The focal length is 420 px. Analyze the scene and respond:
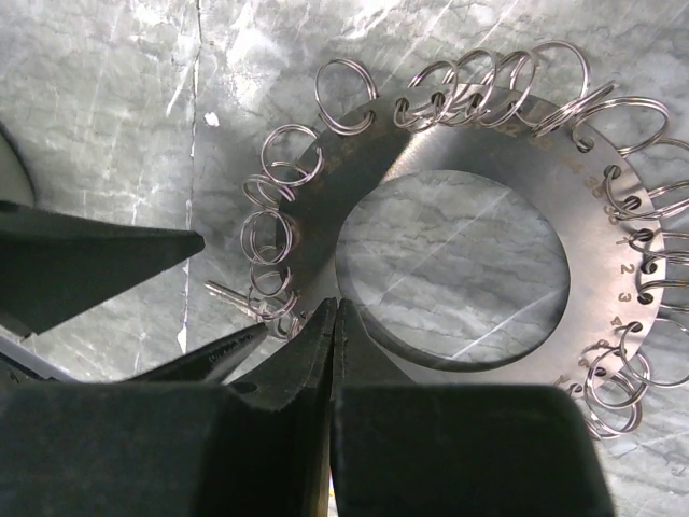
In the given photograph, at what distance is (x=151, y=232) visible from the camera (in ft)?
0.550

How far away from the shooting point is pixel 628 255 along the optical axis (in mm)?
135

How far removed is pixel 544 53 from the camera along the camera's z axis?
118mm

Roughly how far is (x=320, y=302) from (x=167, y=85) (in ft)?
0.358

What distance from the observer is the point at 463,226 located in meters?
0.151

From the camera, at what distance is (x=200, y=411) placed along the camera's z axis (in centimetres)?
3.3

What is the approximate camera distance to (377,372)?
3.29 inches

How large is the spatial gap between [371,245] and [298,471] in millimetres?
116

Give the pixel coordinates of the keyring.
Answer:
(476, 100)

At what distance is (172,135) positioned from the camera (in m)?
0.180

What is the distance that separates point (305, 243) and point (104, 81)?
0.367 ft

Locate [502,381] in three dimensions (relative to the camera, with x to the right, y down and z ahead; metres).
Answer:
(0.063, 0.053, 0.177)

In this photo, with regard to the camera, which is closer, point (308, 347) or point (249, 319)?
point (308, 347)

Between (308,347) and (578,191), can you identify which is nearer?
(308,347)

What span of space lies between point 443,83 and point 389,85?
18mm

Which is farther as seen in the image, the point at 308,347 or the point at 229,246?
the point at 229,246

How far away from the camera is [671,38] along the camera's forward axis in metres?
0.106

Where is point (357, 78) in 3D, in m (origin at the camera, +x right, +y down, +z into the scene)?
(0.002, -0.059, 0.140)
